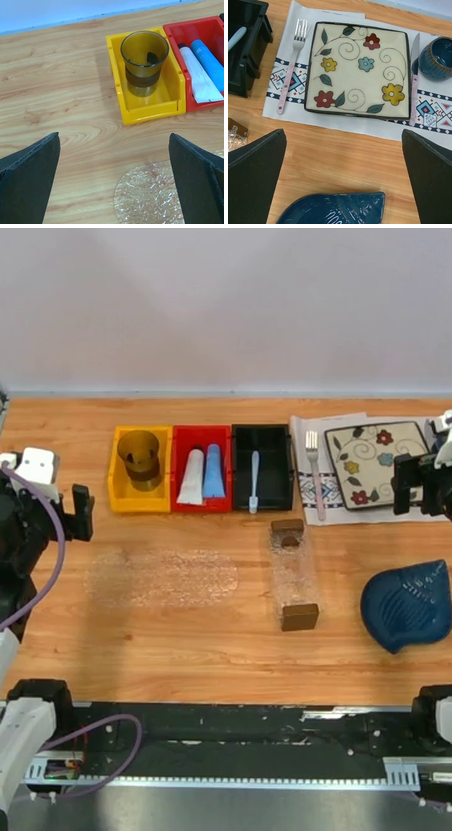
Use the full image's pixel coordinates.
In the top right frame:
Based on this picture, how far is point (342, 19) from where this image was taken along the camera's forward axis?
471mm

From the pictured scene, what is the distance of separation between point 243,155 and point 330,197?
271 mm

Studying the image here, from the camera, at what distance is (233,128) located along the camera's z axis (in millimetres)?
318

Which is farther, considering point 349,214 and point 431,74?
point 431,74

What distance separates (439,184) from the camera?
0.298ft

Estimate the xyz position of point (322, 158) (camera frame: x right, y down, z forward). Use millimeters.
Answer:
(-33, 88, 379)

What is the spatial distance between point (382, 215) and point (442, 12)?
0.511 meters

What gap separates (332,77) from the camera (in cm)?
41.6

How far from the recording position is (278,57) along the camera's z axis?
0.427m

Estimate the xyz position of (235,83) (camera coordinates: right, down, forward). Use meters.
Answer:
(-0.189, -0.052, 0.364)

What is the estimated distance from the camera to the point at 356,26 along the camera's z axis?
451mm

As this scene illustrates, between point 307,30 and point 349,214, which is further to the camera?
point 307,30

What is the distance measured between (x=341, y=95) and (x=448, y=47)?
0.247 m

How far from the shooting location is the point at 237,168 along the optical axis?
8.5 centimetres

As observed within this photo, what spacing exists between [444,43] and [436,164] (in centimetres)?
39.6

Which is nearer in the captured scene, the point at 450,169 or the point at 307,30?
the point at 450,169

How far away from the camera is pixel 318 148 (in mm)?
384
